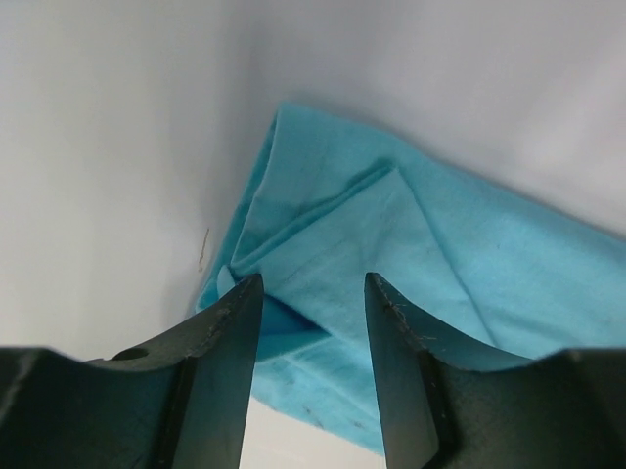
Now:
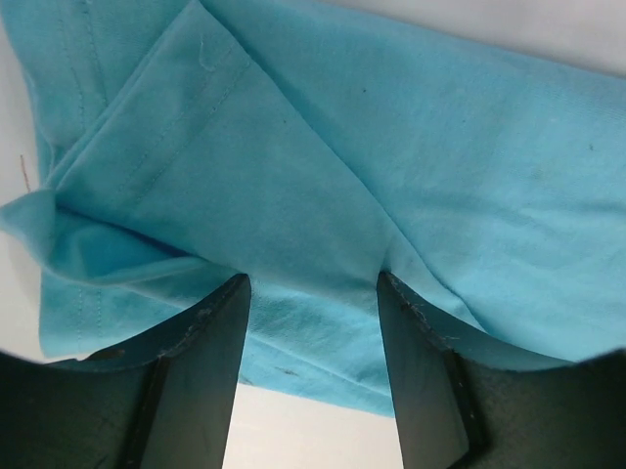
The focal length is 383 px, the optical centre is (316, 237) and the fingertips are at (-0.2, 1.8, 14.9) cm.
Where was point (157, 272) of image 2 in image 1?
[296, 341]
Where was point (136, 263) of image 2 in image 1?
[282, 330]
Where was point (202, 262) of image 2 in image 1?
[328, 335]
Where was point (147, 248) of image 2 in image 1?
[292, 322]
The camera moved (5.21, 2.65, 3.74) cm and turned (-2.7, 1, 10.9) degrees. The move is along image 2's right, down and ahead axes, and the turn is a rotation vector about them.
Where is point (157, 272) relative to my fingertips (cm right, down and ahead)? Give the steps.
In image 1: (296, 341)
Lens distortion: small
Corrected for the turn = (296, 341) rotated by (2.7, -1, -10.9) degrees = (308, 325)
Shift in x = 308 - 157 = 151 px
Pixels from centre = 308 - 316 = -8 px
Depth = (focal length * move right - pixels from centre * move ahead) / shift = (383 * 5.21 - (-8) * 3.74) / 151 = (1995.43 - (-29.92)) / 151 = 2025.35 / 151 = 13.4 cm
Right of the camera = (x - centre x) * depth / focal length = (157 - 316) * 13.4 / 383 = -5.6 cm
Down from the camera = (y - centre y) * depth / focal length = (272 - 237) * 13.4 / 383 = 1.2 cm
From the fingertips = (right, down, depth) - fingertips = (-5.6, 1.2, 13.4) - (-0.2, 1.8, 14.9) = (-5.4, -0.6, -1.5) cm
Would the fingertips close on that exact spot? no
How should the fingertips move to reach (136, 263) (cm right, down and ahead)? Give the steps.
In image 1: (282, 330)
Lens distortion: small
Corrected for the turn = (282, 330) rotated by (2.7, -1, -10.9) degrees = (292, 317)
Shift in x = 292 - 136 = 156 px
Pixels from centre = 292 - 316 = -24 px
Depth = (focal length * move right - pixels from centre * move ahead) / shift = (383 * 5.21 - (-24) * 3.74) / 156 = (1995.43 - (-89.76)) / 156 = 2085.19 / 156 = 13.4 cm
Right of the camera = (x - centre x) * depth / focal length = (136 - 316) * 13.4 / 383 = -6.3 cm
Down from the camera = (y - centre y) * depth / focal length = (263 - 237) * 13.4 / 383 = 0.9 cm
From the fingertips = (right, down, depth) - fingertips = (-6.3, 0.9, 13.4) - (-0.2, 1.8, 14.9) = (-6.1, -0.9, -1.5) cm
Would the fingertips close on that exact spot? no
